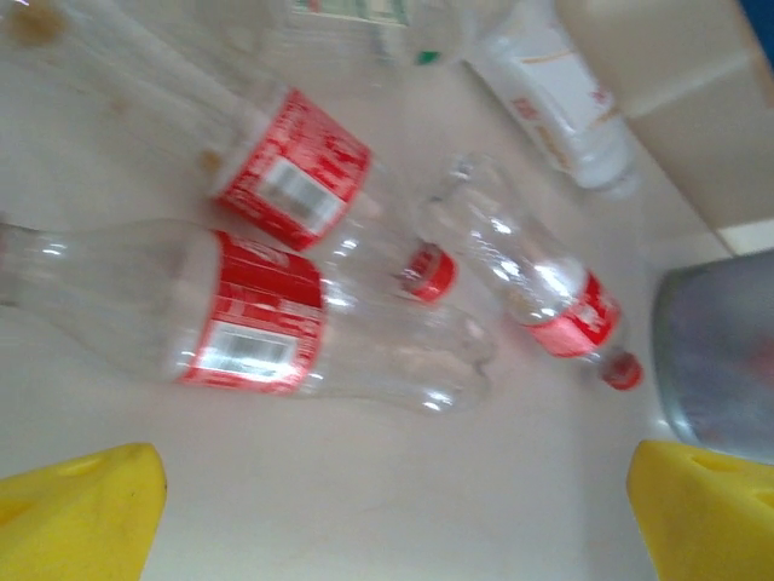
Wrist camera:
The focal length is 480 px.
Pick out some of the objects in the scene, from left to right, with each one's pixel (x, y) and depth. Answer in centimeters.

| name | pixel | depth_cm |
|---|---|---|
| clear plastic bottle | [166, 300] | 16.6 |
| clear plastic bottle | [263, 150] | 18.8 |
| clear plastic bottle | [396, 32] | 25.8 |
| clear plastic bottle | [480, 214] | 28.5 |
| white plastic tube | [532, 65] | 33.4 |
| gray plastic container | [714, 322] | 46.0 |

